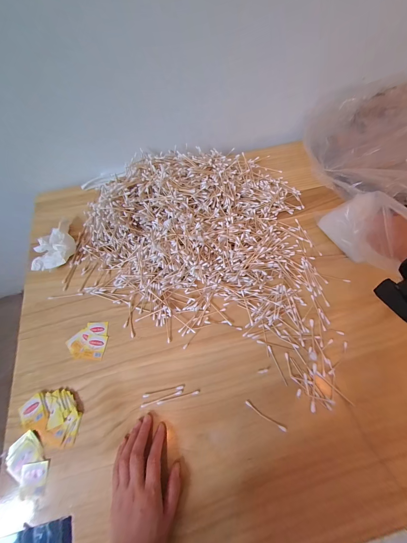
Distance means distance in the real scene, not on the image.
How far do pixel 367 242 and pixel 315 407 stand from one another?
307mm

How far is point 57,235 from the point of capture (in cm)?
44.6

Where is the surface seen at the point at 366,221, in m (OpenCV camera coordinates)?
(0.300, -0.092, 0.359)

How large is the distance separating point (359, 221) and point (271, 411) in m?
0.376

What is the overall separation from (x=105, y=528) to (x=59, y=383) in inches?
8.46

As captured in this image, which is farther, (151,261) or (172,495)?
(151,261)

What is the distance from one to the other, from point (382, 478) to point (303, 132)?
76.7 cm

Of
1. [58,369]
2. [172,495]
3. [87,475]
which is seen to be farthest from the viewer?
[58,369]

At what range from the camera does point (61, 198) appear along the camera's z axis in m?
0.603

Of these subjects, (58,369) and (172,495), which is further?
(58,369)

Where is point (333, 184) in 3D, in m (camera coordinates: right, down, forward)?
(0.322, -0.216, 0.482)

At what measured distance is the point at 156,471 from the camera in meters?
0.280

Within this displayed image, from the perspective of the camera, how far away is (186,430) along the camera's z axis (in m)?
0.315

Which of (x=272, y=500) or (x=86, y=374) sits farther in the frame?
(x=86, y=374)

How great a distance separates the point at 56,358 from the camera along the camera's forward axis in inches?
14.28

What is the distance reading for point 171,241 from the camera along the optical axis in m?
0.392

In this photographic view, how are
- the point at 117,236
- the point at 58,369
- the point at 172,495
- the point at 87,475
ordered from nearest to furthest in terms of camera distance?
the point at 172,495 < the point at 87,475 < the point at 58,369 < the point at 117,236

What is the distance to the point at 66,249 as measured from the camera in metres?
0.427

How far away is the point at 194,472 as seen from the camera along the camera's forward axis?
0.968 ft

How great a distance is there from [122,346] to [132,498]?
8.10 inches

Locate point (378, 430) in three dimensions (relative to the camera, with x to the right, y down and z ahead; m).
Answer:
(0.284, 0.258, 0.316)

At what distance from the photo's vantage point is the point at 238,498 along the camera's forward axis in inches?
11.22

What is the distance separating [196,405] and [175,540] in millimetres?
152
